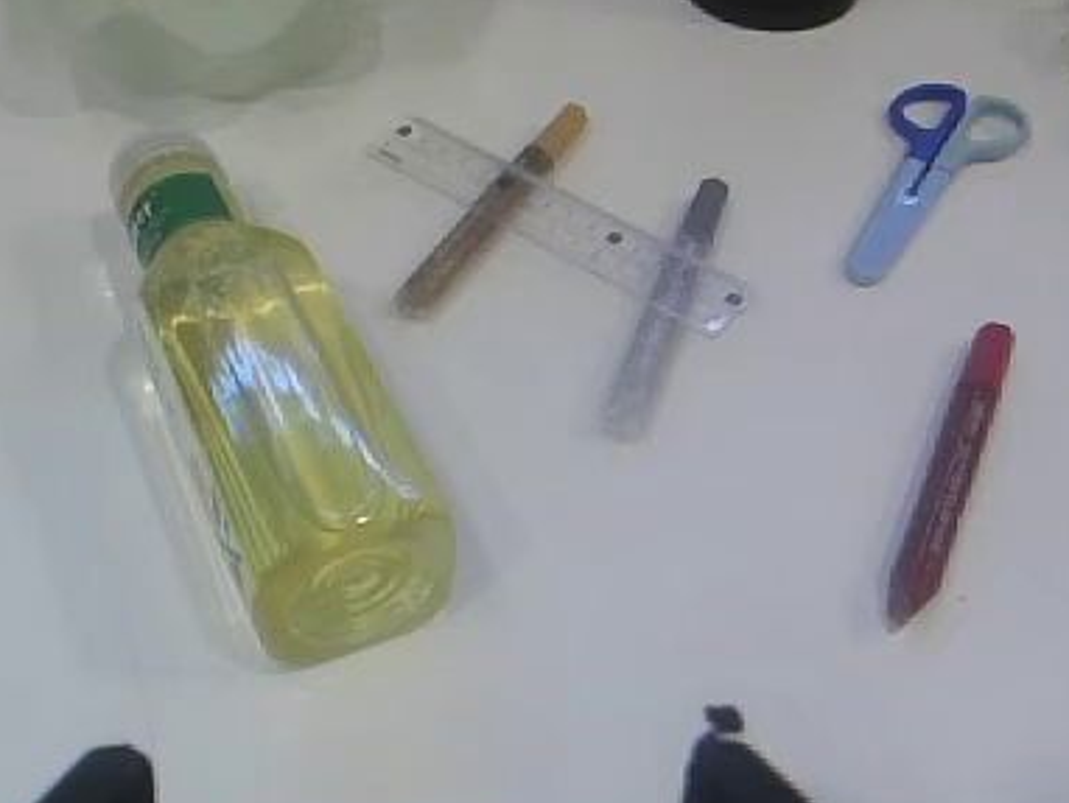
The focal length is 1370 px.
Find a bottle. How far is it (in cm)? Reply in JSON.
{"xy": [328, 513], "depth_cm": 36.9}
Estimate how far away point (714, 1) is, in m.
0.61
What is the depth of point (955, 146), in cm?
54.0
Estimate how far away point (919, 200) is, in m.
0.52
